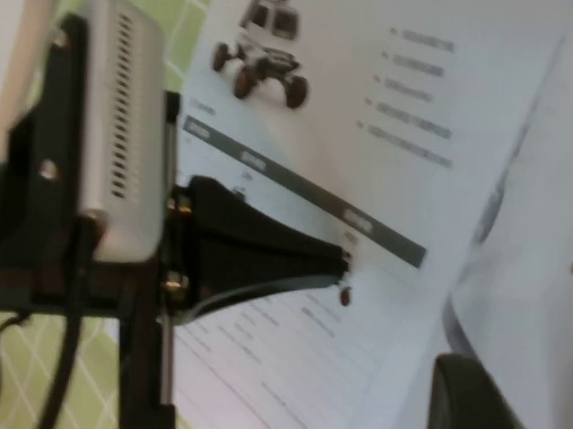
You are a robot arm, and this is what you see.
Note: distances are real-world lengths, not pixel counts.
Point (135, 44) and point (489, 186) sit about 5.6 inches from each other.
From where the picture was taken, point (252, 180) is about 14.2 inches away.
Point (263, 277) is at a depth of 11.0 inches.
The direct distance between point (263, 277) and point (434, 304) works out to 2.7 inches.
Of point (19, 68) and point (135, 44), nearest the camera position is point (135, 44).
